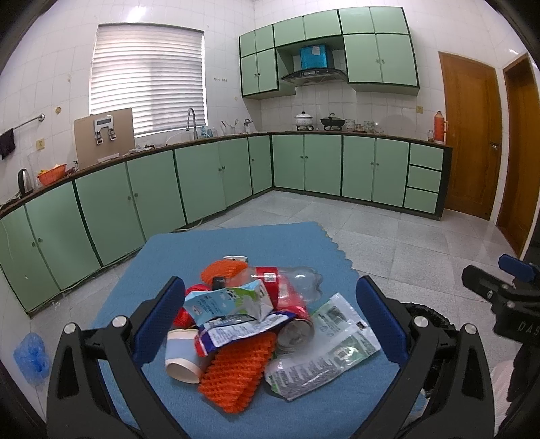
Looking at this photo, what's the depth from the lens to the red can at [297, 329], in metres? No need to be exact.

0.24

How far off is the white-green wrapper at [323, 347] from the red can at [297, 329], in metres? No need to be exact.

0.06

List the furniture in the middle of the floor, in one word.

Table

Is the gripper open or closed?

It is open.

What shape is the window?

The window is rectangular.

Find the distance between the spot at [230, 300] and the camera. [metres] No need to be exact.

0.26

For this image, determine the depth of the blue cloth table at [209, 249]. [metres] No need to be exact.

0.53

